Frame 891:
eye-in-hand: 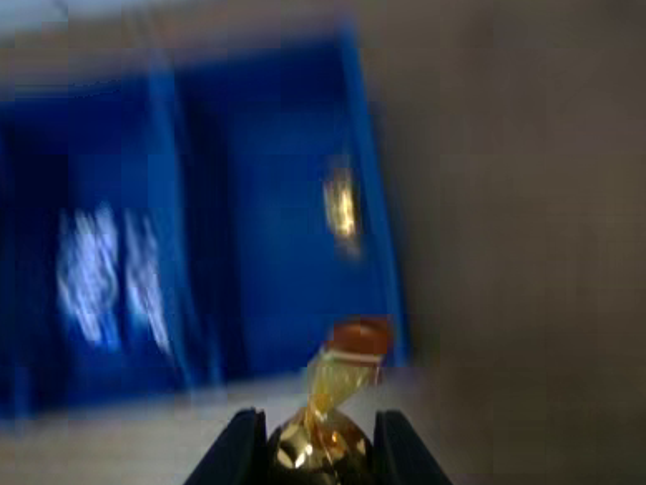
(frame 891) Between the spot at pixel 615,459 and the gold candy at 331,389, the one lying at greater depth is the spot at pixel 615,459.
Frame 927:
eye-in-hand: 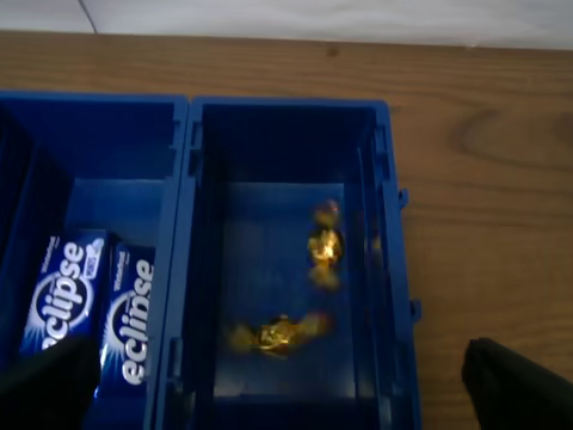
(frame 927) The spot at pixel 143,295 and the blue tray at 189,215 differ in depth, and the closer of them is the blue tray at 189,215.
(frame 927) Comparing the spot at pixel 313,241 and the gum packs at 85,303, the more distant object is the spot at pixel 313,241.
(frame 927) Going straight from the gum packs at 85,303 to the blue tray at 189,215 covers 8.6cm.
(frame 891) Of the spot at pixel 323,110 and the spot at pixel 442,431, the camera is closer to the spot at pixel 442,431.
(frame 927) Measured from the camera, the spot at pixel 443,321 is 24.1cm away.
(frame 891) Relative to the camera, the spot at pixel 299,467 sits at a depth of 8.2cm.
